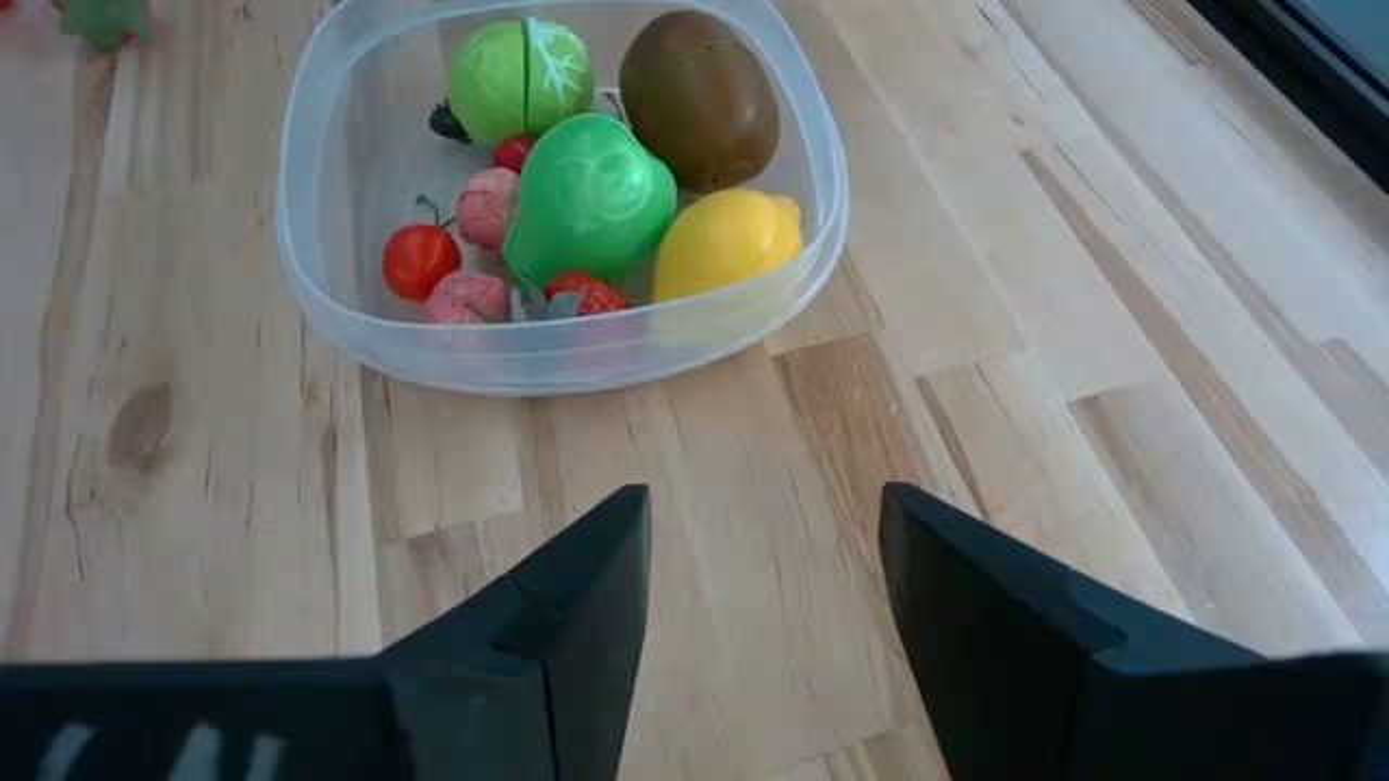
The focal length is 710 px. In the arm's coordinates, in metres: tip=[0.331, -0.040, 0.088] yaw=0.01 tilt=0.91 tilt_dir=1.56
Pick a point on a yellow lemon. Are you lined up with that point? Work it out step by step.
Yellow lemon: at (728, 239)
Going straight down, the gripper lands at: (737, 648)
Gap right in the image ~ -0.004 m
Gap up in the image ~ 0.105 m
Image right, in the arm's axes = (cos(yaw), sin(yaw)) = (cos(0.01), sin(0.01)) = (1.000, 0.010)
Image up, in the arm's axes = (-sin(yaw), cos(yaw)) = (-0.010, 1.000)
Move = gap right * image right + gap up * image up = -0.004 * (1.000, 0.010) + 0.105 * (-0.010, 1.000) = (-0.005, 0.105) m
Target = tip + move = (0.331, -0.040) + (-0.005, 0.105) = (0.326, 0.065) m
Length of the move = sqrt((-0.005)**2 + 0.105**2) = 0.105 m
Lined up (within 0.02 m)? 0.105 >= 0.02, so no
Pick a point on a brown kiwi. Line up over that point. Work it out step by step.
Brown kiwi: at (699, 96)
Going straight down, the gripper lands at: (737, 648)
Gap right in the image ~ -0.012 m
Gap up in the image ~ 0.159 m
Image right, in the arm's axes = (cos(yaw), sin(yaw)) = (cos(0.01), sin(0.01)) = (1.000, 0.010)
Image up, in the arm's axes = (-sin(yaw), cos(yaw)) = (-0.010, 1.000)
Move = gap right * image right + gap up * image up = -0.012 * (1.000, 0.010) + 0.159 * (-0.010, 1.000) = (-0.014, 0.159) m
Target = tip + move = (0.331, -0.040) + (-0.014, 0.159) = (0.317, 0.119) m
Length of the move = sqrt((-0.014)**2 + 0.159**2) = 0.160 m
Lined up before moving (within 0.02 m)? 0.160 >= 0.02, so no
